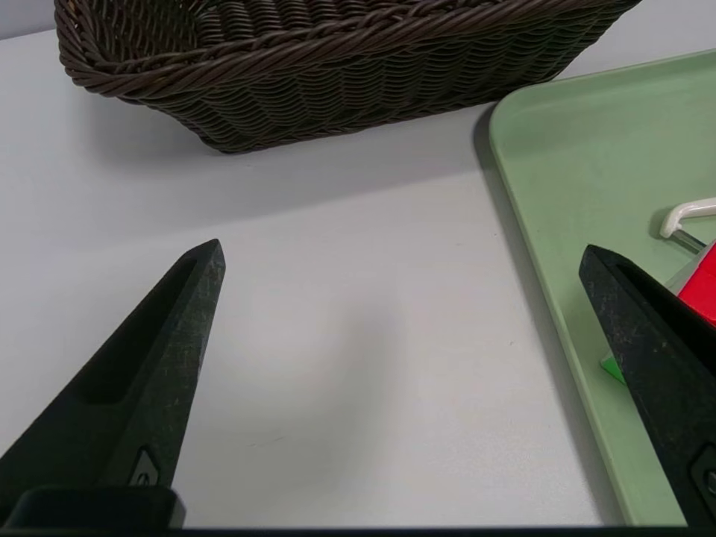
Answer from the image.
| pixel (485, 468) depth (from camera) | 0.22 m |
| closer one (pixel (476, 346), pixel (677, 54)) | pixel (476, 346) |
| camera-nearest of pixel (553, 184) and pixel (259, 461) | pixel (259, 461) |
